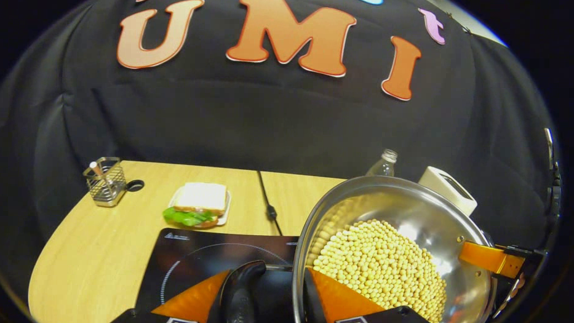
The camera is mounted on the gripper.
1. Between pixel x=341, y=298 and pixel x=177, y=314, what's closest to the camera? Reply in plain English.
Comparing pixel x=341, y=298 and pixel x=177, y=314, the smaller distance from the camera belongs to pixel x=177, y=314.
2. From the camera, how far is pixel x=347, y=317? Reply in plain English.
The distance from the camera to pixel x=347, y=317 is 6.1 cm.
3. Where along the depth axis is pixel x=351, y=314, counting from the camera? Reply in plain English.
The z-distance from the camera to pixel x=351, y=314 is 6.3 cm.
